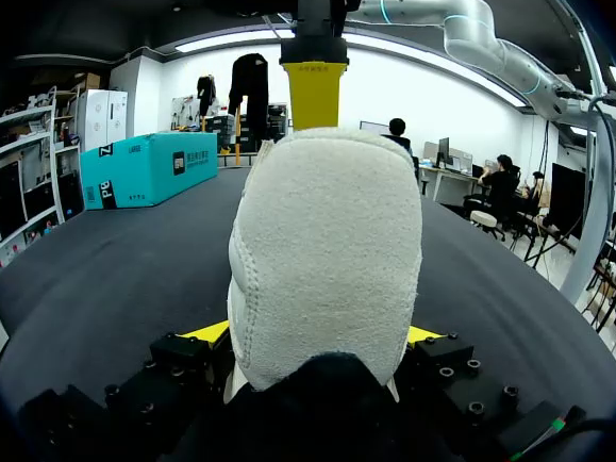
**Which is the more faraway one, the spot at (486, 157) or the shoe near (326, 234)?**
spot at (486, 157)

